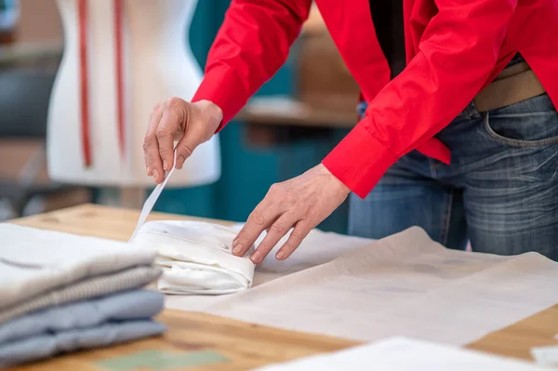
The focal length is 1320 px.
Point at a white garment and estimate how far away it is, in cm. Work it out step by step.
Location: (196, 257)
Opposite edges: (136, 233), (252, 279)
Span in pixels = √((252 − 136)² + (279 − 233)²) = 125 px
Real span ≈ 16.0 cm
Distance from the camera = focal length × real span ÷ span in pixels = 1320 × 16.0 ÷ 125 = 169.0 cm
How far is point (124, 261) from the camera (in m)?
1.480
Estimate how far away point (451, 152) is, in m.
2.030
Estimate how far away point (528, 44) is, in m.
1.931
